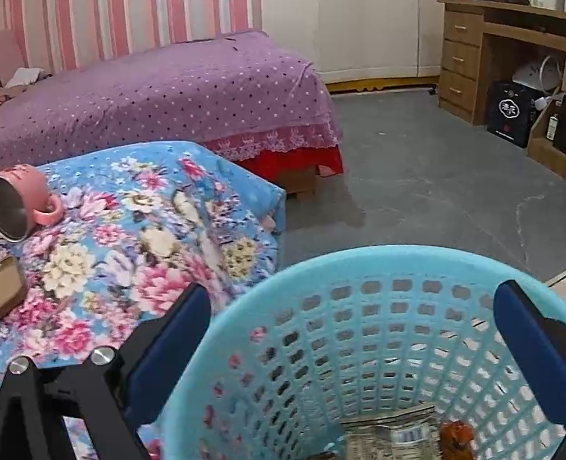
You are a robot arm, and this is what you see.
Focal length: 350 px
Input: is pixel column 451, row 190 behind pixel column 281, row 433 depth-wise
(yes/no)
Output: Yes
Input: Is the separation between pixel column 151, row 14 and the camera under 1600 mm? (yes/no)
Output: No
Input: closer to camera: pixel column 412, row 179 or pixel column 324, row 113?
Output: Between pixel column 412, row 179 and pixel column 324, row 113, the lens is nearest to pixel column 324, row 113.
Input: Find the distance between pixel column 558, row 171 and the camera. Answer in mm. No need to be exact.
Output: The distance between the camera and pixel column 558, row 171 comes out to 1176 mm.
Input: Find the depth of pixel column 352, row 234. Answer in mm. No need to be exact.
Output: The z-distance from the camera to pixel column 352, row 234 is 1072 mm.
